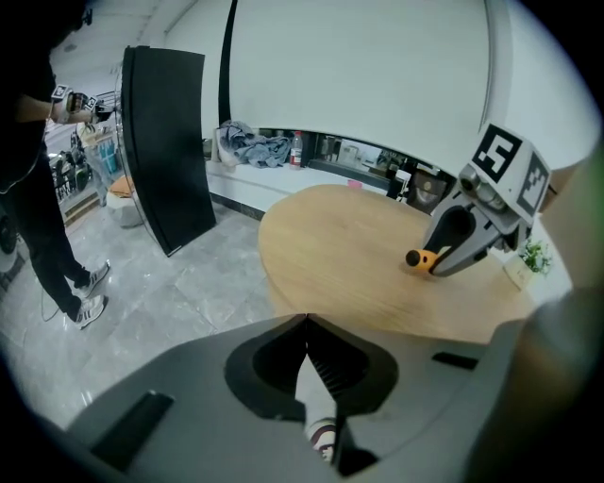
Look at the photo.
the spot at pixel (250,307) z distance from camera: 21.4 inches
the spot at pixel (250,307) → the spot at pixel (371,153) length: 45.9 inches
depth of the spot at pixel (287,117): 29.2 inches
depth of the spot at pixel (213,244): 30.8 inches
